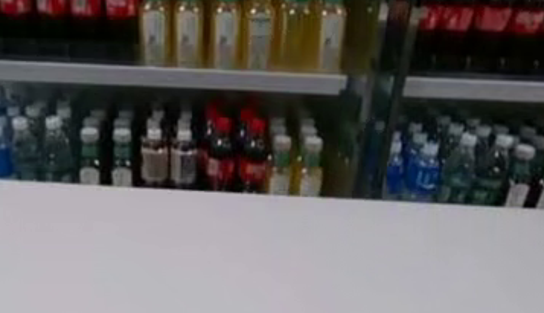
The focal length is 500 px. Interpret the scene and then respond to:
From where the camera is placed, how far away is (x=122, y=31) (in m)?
1.041

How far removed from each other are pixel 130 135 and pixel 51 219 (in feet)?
2.627

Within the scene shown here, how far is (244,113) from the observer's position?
1174mm

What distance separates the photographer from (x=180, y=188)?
45.44 inches

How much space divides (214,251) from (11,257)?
0.427 ft

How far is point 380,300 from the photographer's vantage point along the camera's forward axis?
30.8cm

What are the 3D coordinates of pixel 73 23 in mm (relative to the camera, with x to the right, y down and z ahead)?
(-408, -273, 1014)

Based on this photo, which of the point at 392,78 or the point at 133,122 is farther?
the point at 133,122

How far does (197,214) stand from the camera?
1.201 feet

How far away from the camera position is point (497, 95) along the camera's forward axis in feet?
3.776

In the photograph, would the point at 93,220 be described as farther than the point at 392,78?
No

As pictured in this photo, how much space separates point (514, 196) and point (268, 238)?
106.2cm

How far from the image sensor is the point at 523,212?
17.12 inches

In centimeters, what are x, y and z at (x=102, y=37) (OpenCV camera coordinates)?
(-35.5, -24.8, 103.9)

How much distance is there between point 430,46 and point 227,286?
0.961m

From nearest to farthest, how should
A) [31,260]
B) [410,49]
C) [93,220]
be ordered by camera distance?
[31,260]
[93,220]
[410,49]

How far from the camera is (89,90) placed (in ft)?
4.195

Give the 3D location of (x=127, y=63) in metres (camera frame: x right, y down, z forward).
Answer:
(-0.303, -0.193, 1.040)

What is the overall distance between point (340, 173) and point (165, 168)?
15.28 inches

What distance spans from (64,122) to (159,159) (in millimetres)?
242

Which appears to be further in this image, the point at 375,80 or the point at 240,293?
the point at 375,80

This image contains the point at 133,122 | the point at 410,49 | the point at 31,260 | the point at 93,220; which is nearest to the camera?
the point at 31,260

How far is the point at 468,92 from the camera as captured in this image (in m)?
1.140
